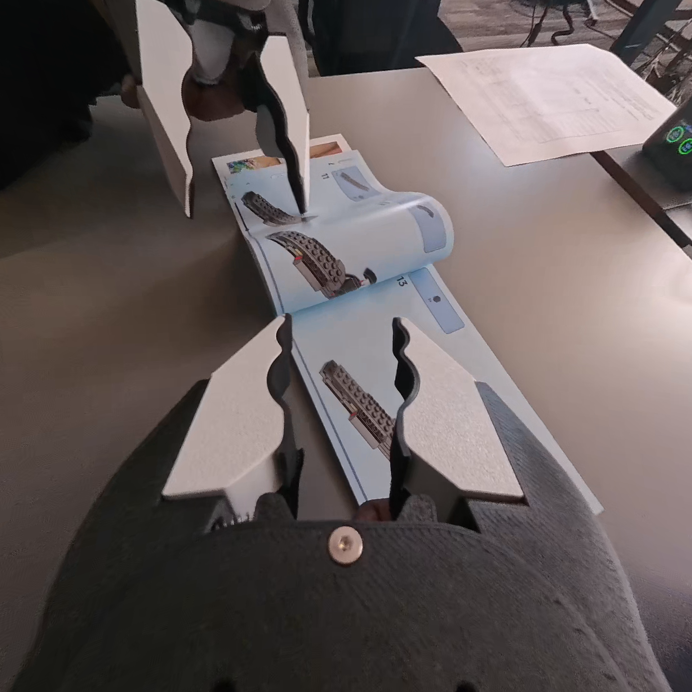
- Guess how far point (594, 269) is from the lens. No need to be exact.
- 0.24 meters
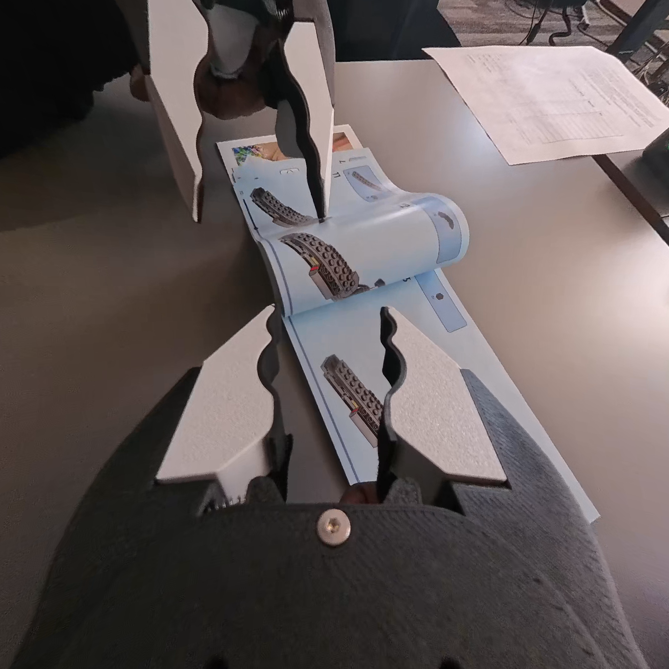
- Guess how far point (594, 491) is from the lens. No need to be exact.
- 0.17 meters
